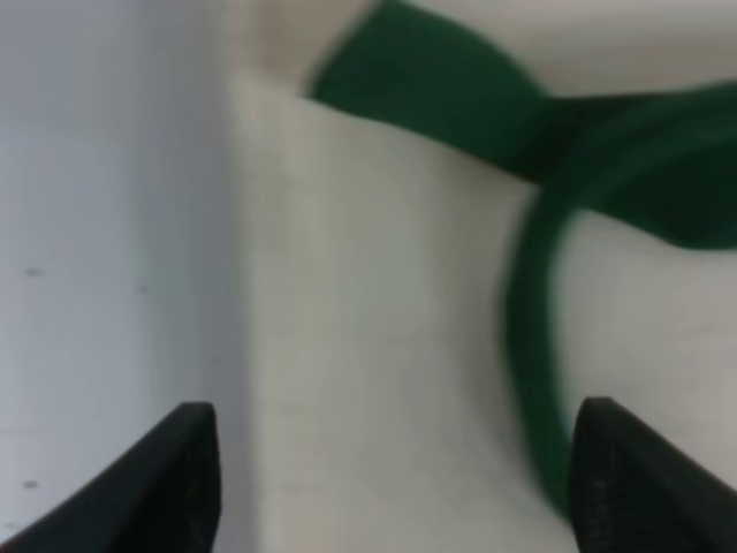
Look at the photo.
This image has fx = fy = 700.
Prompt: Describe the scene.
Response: A dark green strap or ribbon-like item, with one curved strip crossing a wider band, lies on a pale beige surface. A grey area with a few small dark marks runs down the left side. Two dark gripper fingertips show at the bottom of the blurry view.

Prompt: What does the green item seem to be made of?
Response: It seems to be made of fabric or a similar flexible material.

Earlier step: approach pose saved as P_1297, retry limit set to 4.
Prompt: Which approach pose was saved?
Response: The saved approach pose was P_1297.

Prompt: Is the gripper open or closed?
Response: It is open.

Prompt: Depth estimate for pixel (379, 249), please.
Response: 23.6 cm.

Prompt: The point at (380, 346) is how far from the camera?
Response: 24.4 cm.

